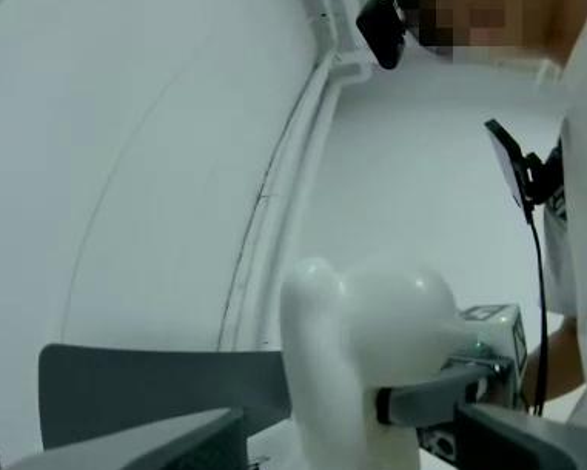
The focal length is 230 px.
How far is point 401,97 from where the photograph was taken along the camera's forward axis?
4.972 feet

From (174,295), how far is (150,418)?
1.241 feet

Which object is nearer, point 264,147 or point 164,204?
point 164,204

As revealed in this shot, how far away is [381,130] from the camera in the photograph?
1414 millimetres

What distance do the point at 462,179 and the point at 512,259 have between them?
50.8cm

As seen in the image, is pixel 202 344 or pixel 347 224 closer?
pixel 202 344

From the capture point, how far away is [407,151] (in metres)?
1.274

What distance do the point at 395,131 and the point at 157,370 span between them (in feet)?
5.274

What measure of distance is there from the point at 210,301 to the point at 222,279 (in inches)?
3.39

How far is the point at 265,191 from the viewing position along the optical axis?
0.953m

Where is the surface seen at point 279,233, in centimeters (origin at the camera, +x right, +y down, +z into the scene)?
(-6.3, -0.8, 107.5)

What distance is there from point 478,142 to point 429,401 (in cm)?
161.6

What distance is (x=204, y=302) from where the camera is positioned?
726 mm

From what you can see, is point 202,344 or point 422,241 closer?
point 202,344

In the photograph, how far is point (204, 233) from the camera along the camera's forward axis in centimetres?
74.0

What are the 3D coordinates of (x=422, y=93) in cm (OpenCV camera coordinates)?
(86.8, -109.1, 148.1)

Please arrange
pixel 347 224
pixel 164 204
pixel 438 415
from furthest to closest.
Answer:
1. pixel 347 224
2. pixel 164 204
3. pixel 438 415

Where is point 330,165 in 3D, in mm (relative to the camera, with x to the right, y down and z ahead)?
(208, -416, 1393)

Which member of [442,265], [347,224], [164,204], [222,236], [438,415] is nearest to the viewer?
[438,415]

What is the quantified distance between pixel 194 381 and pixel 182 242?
1.321 ft

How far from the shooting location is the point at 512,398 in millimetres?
94

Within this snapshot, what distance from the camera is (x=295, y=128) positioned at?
3.520ft

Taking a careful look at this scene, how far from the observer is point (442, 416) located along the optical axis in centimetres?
7.8
